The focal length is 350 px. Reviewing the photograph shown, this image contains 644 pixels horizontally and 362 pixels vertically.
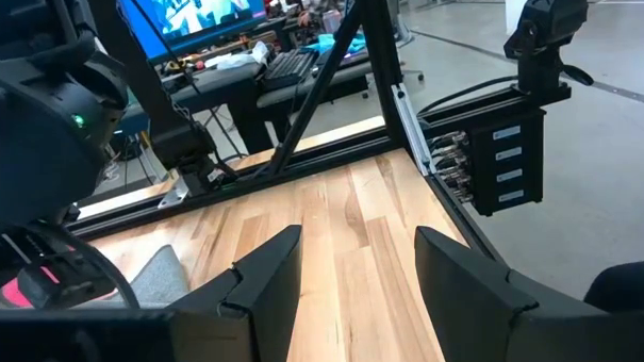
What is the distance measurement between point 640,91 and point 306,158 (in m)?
2.470

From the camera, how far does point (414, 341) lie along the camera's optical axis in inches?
10.88

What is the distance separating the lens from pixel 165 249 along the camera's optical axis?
0.492 m

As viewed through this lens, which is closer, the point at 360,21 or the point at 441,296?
the point at 441,296

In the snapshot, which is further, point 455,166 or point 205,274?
point 455,166

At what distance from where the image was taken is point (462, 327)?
0.075 m

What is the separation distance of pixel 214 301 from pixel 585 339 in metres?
0.056

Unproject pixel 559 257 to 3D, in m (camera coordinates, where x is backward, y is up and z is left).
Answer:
(-1.232, -0.278, -0.866)

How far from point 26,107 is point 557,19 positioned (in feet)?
2.073

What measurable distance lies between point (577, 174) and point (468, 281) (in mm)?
1910

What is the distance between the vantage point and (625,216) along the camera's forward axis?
1295 millimetres

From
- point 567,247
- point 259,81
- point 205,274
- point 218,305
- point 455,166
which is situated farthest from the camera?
point 567,247

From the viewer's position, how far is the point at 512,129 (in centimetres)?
55.9

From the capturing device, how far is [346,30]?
0.494m

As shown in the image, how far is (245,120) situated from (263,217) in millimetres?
498

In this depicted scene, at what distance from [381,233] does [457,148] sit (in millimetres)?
291

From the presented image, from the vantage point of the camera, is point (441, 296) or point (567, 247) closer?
point (441, 296)

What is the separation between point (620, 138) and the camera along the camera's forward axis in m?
1.702

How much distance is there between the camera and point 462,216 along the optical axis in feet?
1.270

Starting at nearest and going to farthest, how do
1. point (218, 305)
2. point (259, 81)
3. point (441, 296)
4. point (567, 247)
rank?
point (218, 305) → point (441, 296) → point (259, 81) → point (567, 247)

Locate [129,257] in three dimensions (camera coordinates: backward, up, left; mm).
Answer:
(-540, -119, 301)

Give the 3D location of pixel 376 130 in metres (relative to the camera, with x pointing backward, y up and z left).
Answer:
(-0.609, 0.089, -0.096)

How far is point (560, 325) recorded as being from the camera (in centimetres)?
4.8
